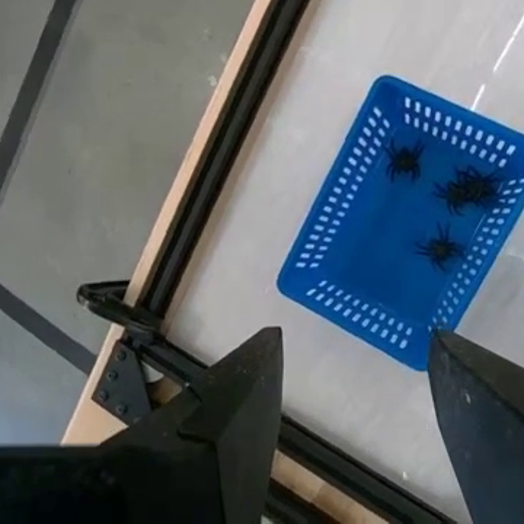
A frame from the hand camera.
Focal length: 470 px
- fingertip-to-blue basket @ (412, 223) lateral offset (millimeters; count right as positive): +59
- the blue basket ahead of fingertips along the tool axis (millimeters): 232
